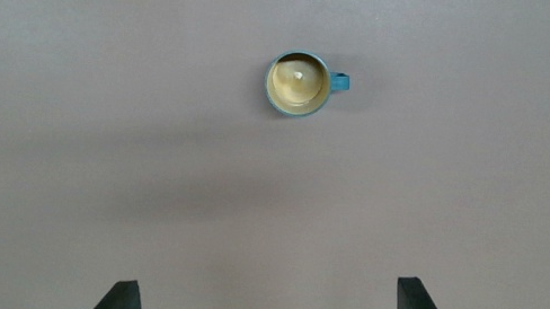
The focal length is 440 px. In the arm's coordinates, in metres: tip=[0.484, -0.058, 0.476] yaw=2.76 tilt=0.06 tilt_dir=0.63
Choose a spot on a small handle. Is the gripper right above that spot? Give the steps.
Small handle: pixel (338, 80)
Spot straight below the gripper: (298, 115)
Error right in the image ≈ 0.055 m
Error up in the image ≈ 0.049 m
Image right, in the arm's axes = (cos(yaw), sin(yaw)) = (cos(2.76), sin(2.76)) = (-0.928, 0.372)
Image up, in the arm's axes = (-sin(yaw), cos(yaw)) = (-0.372, -0.928)
Move = error right × image right + error up × image up = 0.055 × (-0.928, 0.372) + 0.049 × (-0.372, -0.928) = (-0.069, -0.025) m
Target = tip + move = (0.484, -0.058) + (-0.069, -0.025) = (0.415, -0.083) m
Length of the move = √((-0.069)² + (-0.025)²) = 0.073 m
Lined up (within 0.02 m)? 0.073 ≥ 0.02, so no
